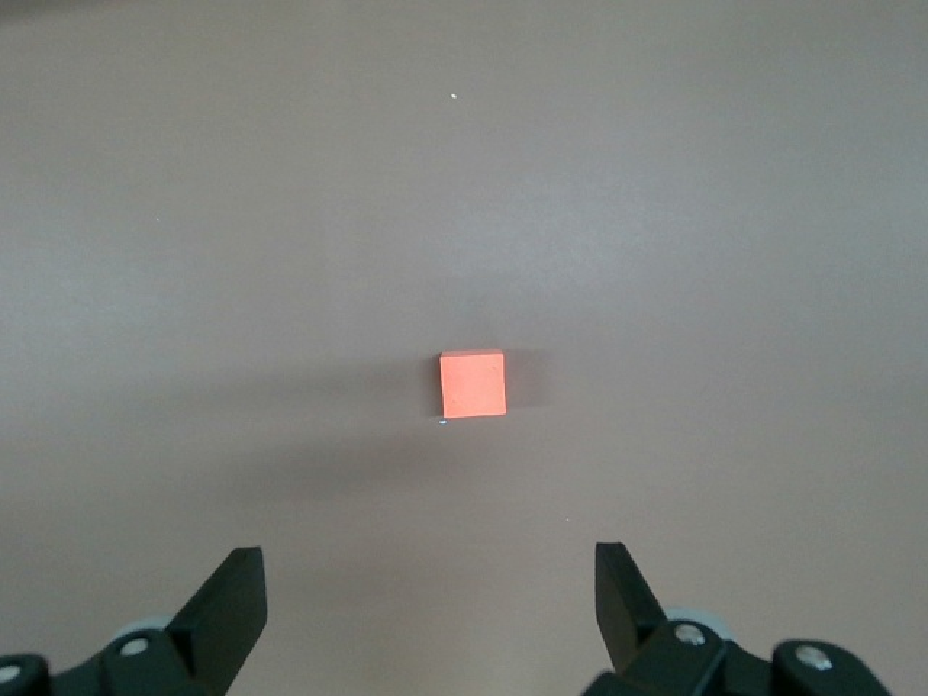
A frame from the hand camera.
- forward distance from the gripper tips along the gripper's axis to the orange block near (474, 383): 38.9 cm
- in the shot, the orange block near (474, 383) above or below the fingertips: Above
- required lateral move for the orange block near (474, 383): Right
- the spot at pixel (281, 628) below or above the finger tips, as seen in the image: Below
